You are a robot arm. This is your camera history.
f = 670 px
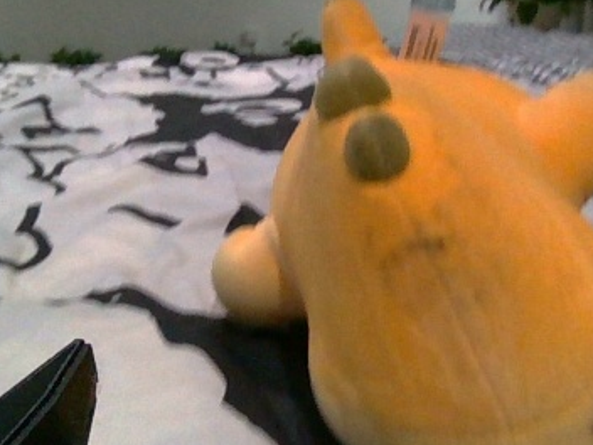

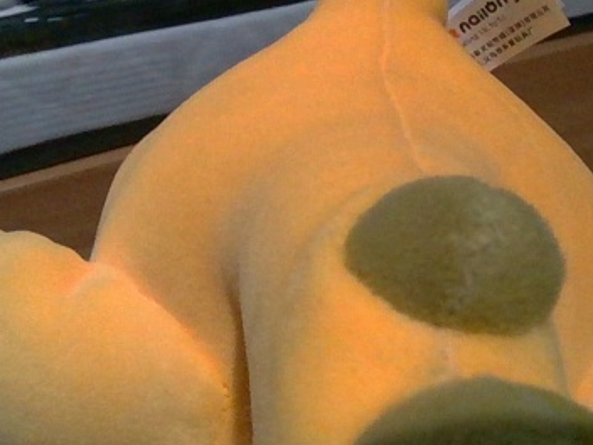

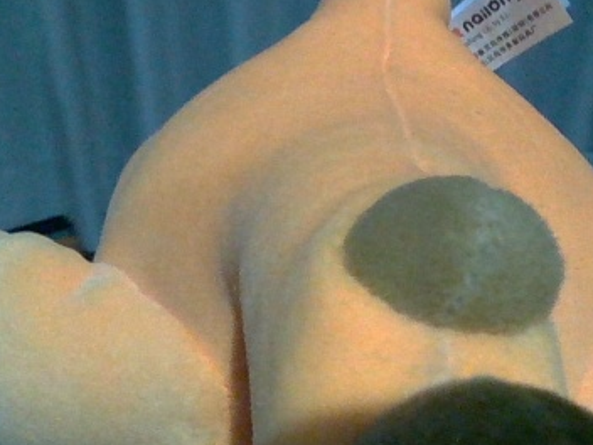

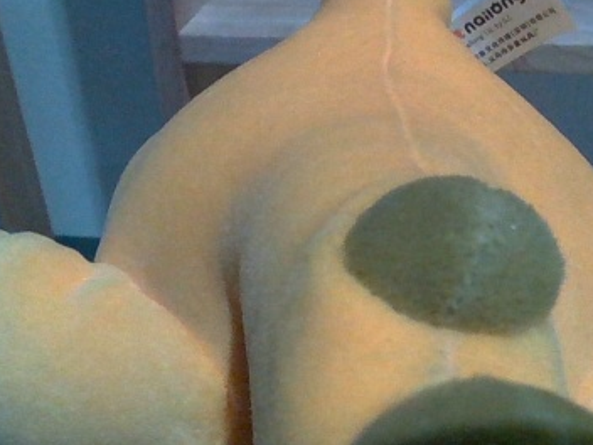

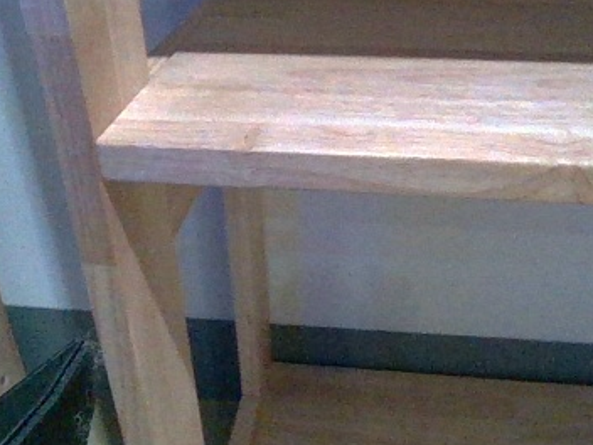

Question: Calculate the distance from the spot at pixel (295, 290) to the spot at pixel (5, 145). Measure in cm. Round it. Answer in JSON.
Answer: {"result_cm": 29}

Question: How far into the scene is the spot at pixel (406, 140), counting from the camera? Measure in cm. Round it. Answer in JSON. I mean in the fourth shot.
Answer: {"result_cm": 10}

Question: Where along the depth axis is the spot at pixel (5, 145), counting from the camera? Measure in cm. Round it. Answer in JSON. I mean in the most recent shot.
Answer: {"result_cm": 58}

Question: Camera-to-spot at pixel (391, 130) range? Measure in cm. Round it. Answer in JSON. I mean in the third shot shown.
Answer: {"result_cm": 11}

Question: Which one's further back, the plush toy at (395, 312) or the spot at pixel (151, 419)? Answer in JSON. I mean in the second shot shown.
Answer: {"result": "spot at pixel (151, 419)"}

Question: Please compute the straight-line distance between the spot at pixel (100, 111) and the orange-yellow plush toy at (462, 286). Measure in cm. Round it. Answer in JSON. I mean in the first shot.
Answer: {"result_cm": 73}

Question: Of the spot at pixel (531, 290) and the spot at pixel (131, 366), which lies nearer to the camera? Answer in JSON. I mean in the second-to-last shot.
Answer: {"result": "spot at pixel (531, 290)"}

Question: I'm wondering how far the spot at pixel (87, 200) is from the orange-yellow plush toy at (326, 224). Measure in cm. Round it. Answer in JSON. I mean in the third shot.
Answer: {"result_cm": 101}

